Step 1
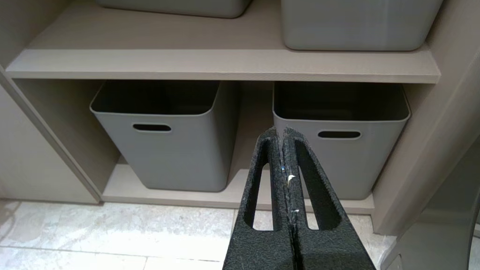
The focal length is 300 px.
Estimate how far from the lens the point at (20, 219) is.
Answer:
834 mm
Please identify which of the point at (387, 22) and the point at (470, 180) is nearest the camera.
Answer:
the point at (470, 180)
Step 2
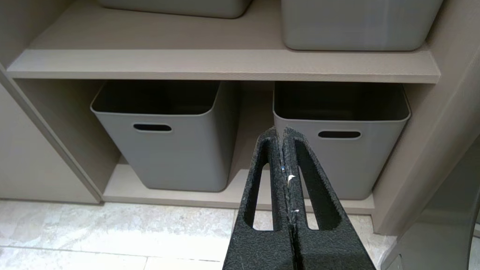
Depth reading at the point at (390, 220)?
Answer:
660 mm
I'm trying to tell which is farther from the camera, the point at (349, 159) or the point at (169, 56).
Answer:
the point at (349, 159)
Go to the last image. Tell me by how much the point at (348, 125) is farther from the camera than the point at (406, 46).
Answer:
71 mm
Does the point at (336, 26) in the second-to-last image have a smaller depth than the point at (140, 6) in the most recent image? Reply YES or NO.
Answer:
YES
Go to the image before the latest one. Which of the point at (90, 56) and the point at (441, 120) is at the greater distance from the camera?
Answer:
the point at (90, 56)
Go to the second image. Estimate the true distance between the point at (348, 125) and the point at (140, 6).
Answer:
471 mm
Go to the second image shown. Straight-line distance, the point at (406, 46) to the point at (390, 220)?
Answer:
391 mm
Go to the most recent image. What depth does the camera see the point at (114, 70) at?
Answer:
519 mm
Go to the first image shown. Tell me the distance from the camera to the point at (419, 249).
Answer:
472 mm
